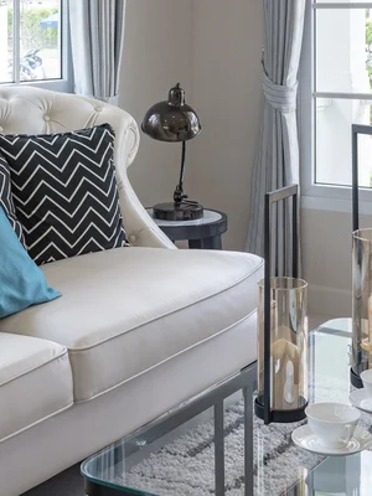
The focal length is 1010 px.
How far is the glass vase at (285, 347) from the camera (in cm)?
218.6
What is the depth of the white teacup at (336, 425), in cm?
212.1
